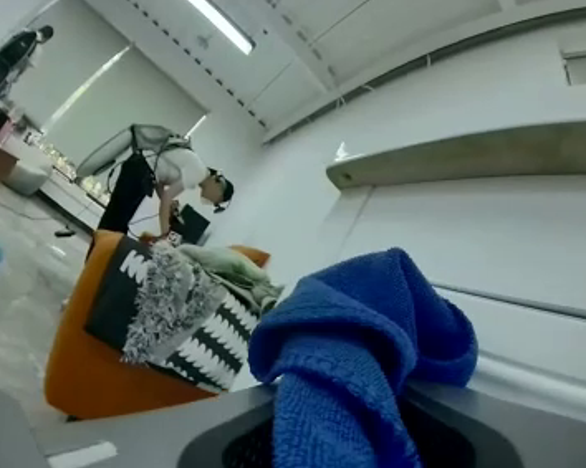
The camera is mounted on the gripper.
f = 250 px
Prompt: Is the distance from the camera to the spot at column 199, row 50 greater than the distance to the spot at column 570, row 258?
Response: yes

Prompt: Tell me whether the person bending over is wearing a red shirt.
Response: No, it's white.

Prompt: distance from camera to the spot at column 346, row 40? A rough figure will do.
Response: 208 cm

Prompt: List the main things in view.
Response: towel, sofa, blankets, shelf, people, ceiling light

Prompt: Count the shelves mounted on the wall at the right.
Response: There is one shelf.

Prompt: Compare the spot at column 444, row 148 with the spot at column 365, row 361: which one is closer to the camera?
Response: the spot at column 365, row 361

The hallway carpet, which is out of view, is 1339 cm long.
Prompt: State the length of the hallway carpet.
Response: 1339 cm

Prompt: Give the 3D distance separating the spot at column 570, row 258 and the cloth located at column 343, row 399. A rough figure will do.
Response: 13 cm

